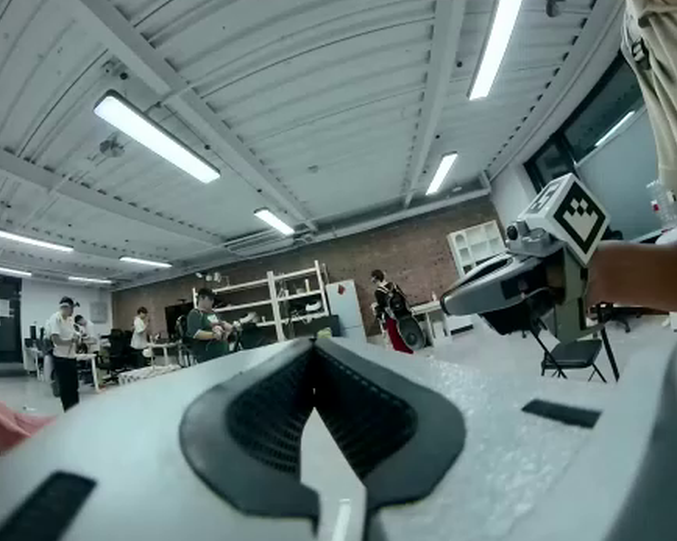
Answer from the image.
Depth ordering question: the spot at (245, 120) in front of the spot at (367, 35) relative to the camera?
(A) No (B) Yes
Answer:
A
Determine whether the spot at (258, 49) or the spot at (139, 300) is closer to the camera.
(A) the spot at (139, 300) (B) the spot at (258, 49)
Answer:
B
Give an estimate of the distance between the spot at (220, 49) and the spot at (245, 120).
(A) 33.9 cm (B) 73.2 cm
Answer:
B
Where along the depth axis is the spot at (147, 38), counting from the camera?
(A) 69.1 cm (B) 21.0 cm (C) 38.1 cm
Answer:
A
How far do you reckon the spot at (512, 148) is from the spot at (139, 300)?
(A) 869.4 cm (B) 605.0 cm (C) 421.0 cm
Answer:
A
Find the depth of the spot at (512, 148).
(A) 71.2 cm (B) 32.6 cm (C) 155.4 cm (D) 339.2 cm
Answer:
D
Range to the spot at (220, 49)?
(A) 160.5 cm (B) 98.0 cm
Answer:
B
